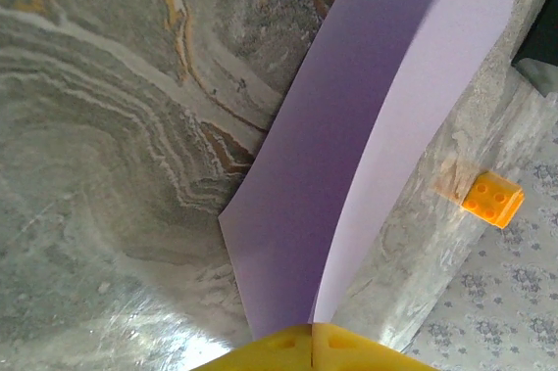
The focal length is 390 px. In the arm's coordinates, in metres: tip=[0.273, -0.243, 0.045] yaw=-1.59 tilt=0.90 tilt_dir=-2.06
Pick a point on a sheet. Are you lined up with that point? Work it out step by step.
Sheet: at (348, 162)
Spot straight below the gripper: (253, 297)
Gap right in the picture ~ 0.024 m
Gap up in the picture ~ 0.036 m
Picture right, in the arm's axes = (cos(yaw), sin(yaw)) = (cos(-1.59), sin(-1.59)) = (-0.019, -1.000)
Picture up, in the arm's axes = (-sin(yaw), cos(yaw)) = (1.000, -0.019)
Move = gap right * picture right + gap up * picture up = 0.024 * (-0.019, -1.000) + 0.036 * (1.000, -0.019) = (0.036, -0.025) m
New position = tip + move = (0.273, -0.243) + (0.036, -0.025) = (0.309, -0.268) m
Distance to move = sqrt(0.036**2 + (-0.025)**2) = 0.044 m
Lined up (within 0.02 m)? 0.044 >= 0.02, so no
